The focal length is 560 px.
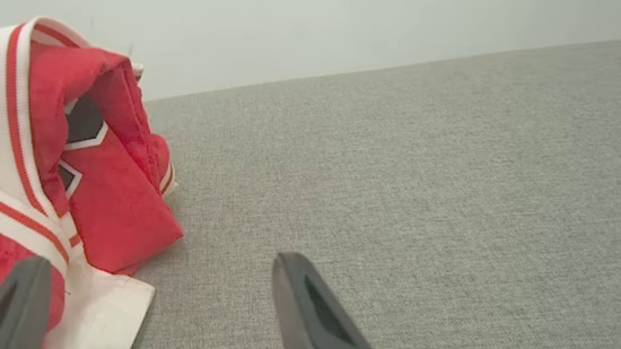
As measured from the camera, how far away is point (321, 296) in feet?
0.33

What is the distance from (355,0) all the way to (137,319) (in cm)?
48.5

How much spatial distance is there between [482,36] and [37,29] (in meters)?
0.54

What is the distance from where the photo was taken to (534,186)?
0.30 metres

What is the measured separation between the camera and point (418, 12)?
63.1cm

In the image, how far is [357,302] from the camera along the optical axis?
22.9 centimetres

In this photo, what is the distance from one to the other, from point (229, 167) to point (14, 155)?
15.1 cm

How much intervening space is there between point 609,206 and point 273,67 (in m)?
0.41

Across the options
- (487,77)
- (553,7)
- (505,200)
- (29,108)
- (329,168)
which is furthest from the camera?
(553,7)

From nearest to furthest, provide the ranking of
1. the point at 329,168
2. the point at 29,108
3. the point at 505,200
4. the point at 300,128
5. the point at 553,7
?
1. the point at 29,108
2. the point at 505,200
3. the point at 329,168
4. the point at 300,128
5. the point at 553,7

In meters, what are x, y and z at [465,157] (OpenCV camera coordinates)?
(0.081, -0.008, 0.324)

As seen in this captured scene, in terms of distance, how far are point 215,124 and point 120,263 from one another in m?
0.17

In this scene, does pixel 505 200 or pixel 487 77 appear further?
pixel 487 77

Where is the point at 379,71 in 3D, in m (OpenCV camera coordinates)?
(0.051, -0.078, 0.466)

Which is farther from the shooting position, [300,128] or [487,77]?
[487,77]

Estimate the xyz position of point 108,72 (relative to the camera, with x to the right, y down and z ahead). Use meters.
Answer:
(-0.081, -0.042, 0.221)

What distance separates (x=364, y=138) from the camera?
0.35 metres

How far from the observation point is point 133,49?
0.60 meters

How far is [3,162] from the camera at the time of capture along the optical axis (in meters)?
0.18

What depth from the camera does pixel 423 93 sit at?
1.353ft

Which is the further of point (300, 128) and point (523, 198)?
point (300, 128)

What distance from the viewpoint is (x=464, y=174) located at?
12.11 inches

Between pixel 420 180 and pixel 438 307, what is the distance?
0.304 ft
